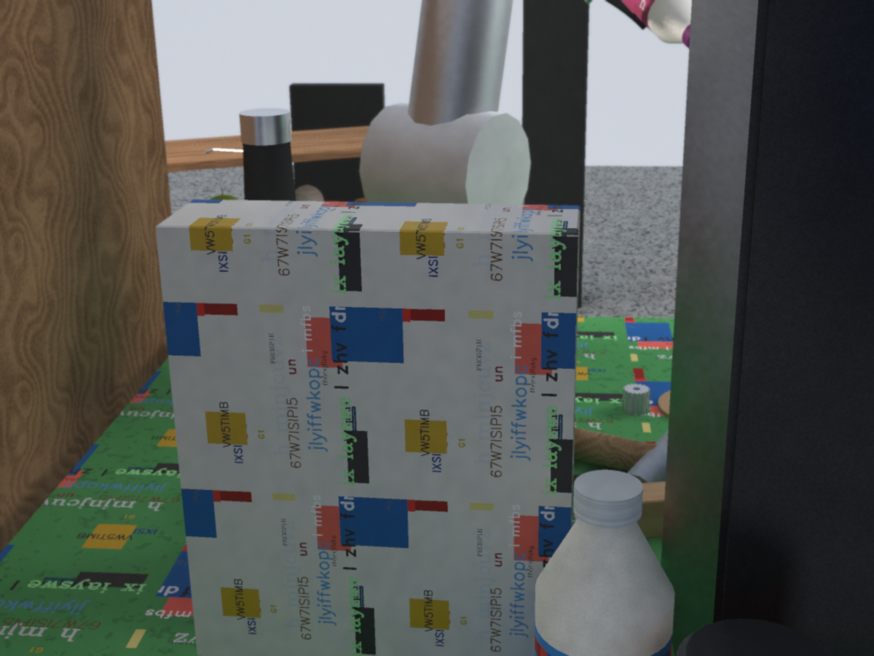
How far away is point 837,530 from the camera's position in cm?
51.3

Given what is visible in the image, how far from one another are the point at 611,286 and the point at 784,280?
121.88 inches

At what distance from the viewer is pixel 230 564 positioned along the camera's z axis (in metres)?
0.601

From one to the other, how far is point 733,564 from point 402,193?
22.24 inches

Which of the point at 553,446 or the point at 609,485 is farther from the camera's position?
the point at 553,446

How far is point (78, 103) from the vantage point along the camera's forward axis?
3.359ft

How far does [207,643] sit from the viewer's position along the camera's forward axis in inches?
24.37

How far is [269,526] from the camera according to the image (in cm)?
59.0

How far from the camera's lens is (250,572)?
23.66 inches

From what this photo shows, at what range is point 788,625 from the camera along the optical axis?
0.531 meters

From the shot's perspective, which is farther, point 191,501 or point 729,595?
point 191,501

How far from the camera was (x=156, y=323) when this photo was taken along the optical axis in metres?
1.239

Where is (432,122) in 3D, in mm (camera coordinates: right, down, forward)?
(-3, -174, 1002)

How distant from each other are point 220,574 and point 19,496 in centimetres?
38.4

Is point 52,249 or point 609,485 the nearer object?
point 609,485

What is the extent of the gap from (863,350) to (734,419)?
0.196 ft

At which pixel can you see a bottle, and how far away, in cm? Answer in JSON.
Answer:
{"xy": [664, 18], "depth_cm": 130.2}

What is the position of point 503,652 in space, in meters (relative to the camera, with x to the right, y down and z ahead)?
(0.034, 0.164, 0.597)
